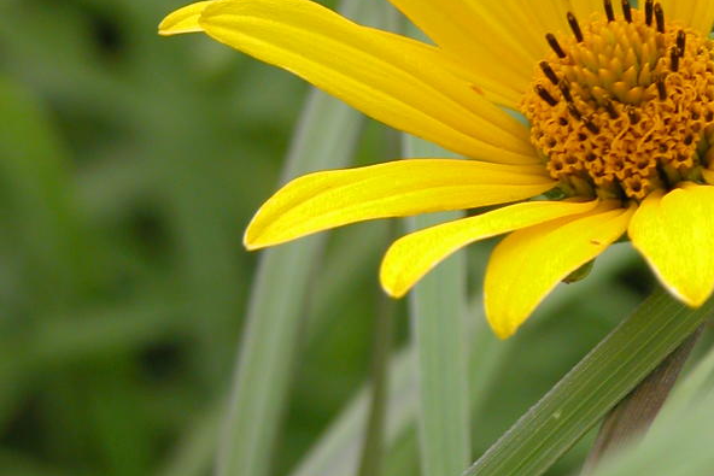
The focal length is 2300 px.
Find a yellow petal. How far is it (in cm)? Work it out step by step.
Position in the image: (370, 74)
Edges: (208, 3), (534, 154)
Size in pixels = √((534 − 208)² + (154 − 3)²) = 359 px
Real size ≈ 2.6 cm
Distance from the camera = focal length × real size ÷ size in pixels = 2300 × 2.6 ÷ 359 = 16.7 cm
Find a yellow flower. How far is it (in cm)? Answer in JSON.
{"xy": [606, 51], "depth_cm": 18.1}
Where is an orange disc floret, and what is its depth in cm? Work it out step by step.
Position in the image: (626, 101)
Edges: (550, 171), (698, 33)
Size in pixels = √((698 − 550)² + (171 − 33)²) = 202 px
Real size ≈ 1.5 cm
Distance from the camera = focal length × real size ÷ size in pixels = 2300 × 1.5 ÷ 202 = 17.1 cm
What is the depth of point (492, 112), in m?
0.178
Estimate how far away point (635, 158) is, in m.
0.172
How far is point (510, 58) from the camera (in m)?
0.180
